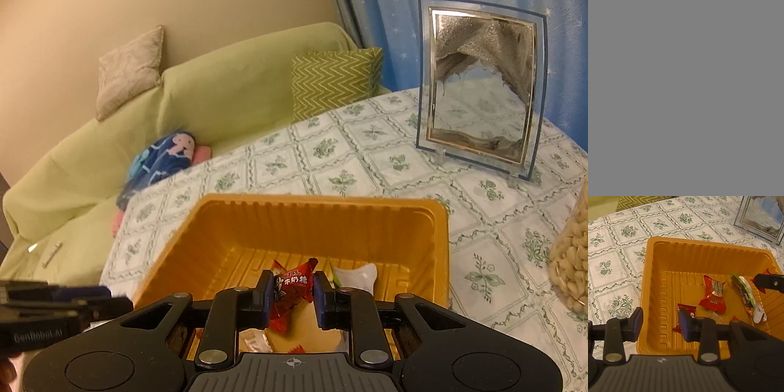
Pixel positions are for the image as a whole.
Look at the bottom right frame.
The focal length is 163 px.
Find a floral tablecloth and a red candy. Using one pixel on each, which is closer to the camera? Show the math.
Floral tablecloth: pixel (589, 264), depth ~ 32.3 cm
Red candy: pixel (713, 296), depth ~ 26.3 cm
Compare the depths: 26.3 < 32.3
Closer to the camera: red candy
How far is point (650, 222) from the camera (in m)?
0.44
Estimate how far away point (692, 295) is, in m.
0.30
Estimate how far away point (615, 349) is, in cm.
6.5
